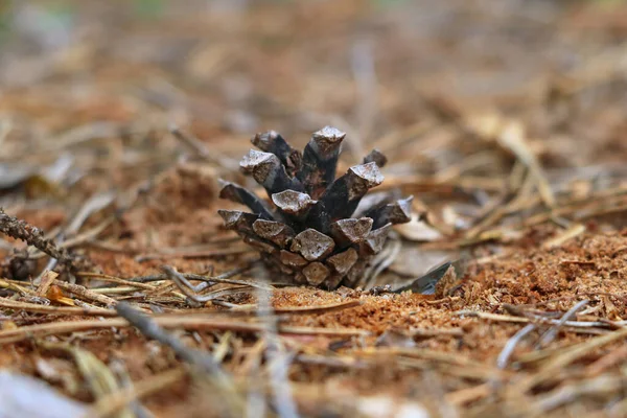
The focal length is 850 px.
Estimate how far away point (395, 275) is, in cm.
23.8
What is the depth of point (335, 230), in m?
0.214
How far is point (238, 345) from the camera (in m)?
0.181
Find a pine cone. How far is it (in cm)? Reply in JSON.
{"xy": [312, 210], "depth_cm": 21.6}
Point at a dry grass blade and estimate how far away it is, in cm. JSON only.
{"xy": [560, 324], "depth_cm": 18.8}
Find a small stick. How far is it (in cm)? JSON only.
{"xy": [168, 340], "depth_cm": 17.3}
